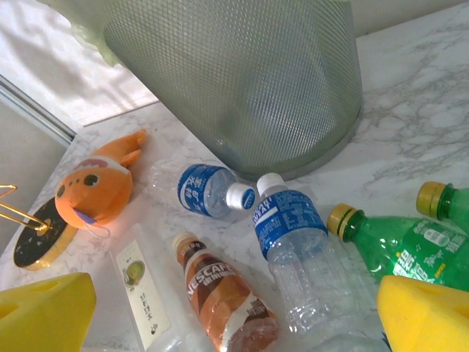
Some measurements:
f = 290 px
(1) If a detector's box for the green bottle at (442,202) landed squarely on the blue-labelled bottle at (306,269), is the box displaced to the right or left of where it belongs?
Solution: left
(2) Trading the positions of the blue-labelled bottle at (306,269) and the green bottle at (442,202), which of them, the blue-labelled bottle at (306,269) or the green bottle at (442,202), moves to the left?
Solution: the green bottle
